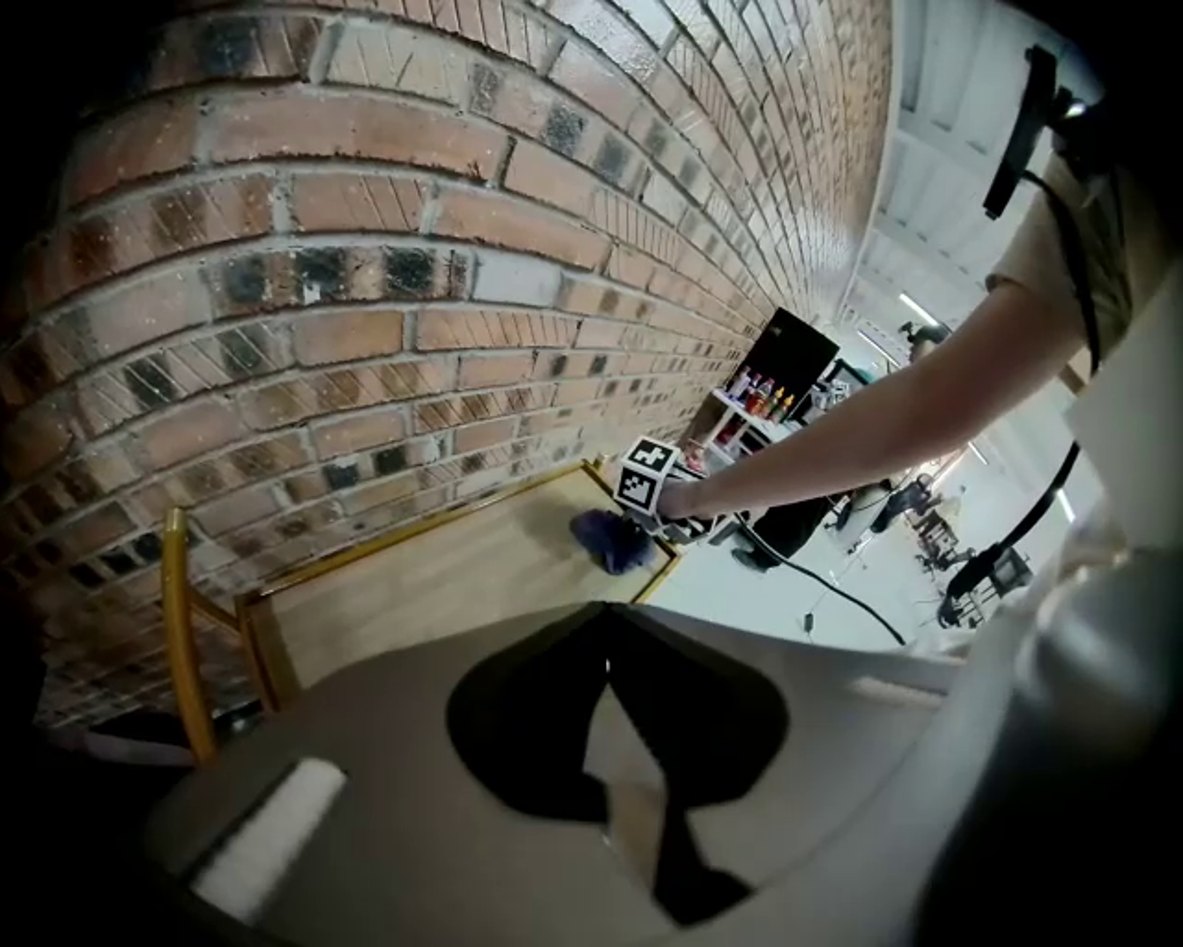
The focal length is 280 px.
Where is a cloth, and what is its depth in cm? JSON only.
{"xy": [607, 542], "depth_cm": 46.4}
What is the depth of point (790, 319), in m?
1.040
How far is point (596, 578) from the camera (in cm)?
43.0
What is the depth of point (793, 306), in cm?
122.0
